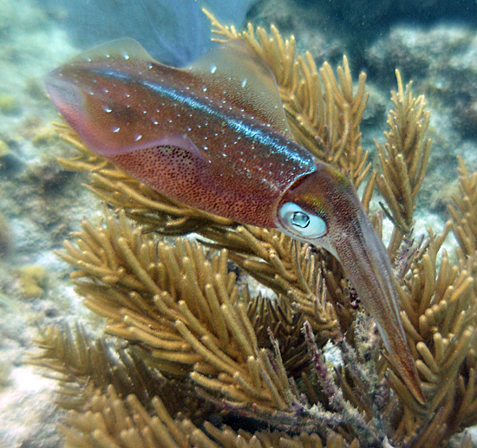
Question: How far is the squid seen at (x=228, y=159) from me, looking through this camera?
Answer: about 144 millimeters

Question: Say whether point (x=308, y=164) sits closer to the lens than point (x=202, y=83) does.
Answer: yes

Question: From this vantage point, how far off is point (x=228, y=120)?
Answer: about 148 millimeters

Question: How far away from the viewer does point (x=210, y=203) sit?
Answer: about 151 millimeters

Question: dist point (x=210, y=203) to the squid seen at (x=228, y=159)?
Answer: about 19 millimeters

